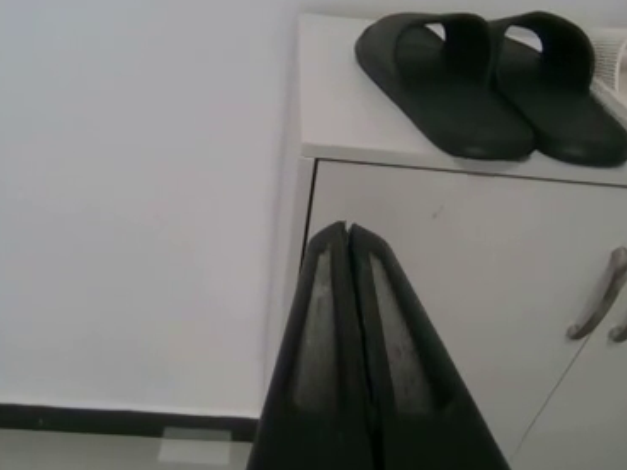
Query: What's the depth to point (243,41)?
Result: 51.0cm.
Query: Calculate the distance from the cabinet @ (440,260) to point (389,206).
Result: approx 5.5cm
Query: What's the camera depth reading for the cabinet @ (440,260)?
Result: That's 34.1cm.
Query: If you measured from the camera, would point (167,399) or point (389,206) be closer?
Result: Point (389,206), by the look of it.
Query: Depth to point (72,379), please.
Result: Maybe 76.2cm.
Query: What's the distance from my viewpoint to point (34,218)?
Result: 60.5cm from the camera.
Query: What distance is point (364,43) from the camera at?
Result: The camera is 36.8cm from point (364,43).
